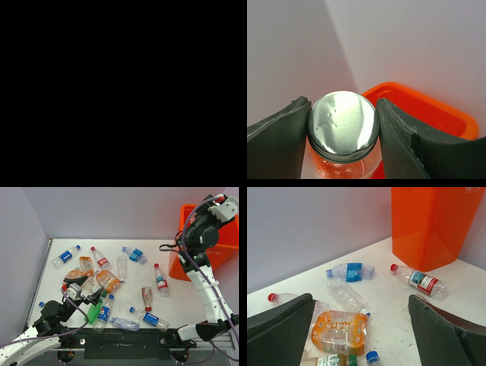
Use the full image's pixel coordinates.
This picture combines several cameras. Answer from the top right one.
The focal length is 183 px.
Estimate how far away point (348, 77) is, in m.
0.69
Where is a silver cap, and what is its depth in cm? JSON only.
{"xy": [343, 122], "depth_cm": 11.7}
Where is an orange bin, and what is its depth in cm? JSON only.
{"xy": [438, 107], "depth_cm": 40.0}
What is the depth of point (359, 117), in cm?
11.9
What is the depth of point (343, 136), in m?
0.11
